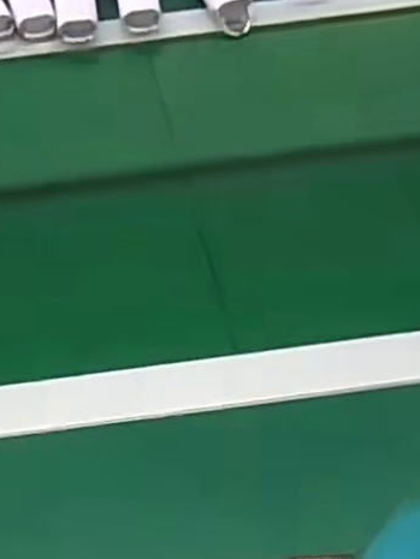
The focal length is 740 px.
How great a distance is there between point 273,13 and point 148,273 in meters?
0.372

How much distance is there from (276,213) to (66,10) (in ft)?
1.160

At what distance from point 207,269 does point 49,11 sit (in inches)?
14.65

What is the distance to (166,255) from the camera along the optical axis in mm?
559

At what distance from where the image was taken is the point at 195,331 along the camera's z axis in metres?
0.556

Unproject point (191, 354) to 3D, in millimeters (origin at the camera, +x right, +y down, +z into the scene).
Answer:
(-15, 57, 553)

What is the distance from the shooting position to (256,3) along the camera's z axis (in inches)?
31.26

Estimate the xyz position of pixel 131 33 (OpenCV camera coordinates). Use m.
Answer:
(-0.083, -0.246, 0.771)

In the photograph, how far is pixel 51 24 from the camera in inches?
29.94

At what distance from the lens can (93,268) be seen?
1.802 feet

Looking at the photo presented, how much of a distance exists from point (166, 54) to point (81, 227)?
290 millimetres

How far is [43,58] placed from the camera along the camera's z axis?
0.747 metres

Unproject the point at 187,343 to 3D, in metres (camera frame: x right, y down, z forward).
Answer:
(-0.019, 0.049, 0.555)

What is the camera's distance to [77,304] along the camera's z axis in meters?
0.544

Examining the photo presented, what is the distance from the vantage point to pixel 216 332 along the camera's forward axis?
554 mm

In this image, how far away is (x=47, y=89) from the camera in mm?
729

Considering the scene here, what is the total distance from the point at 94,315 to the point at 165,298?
5.5cm
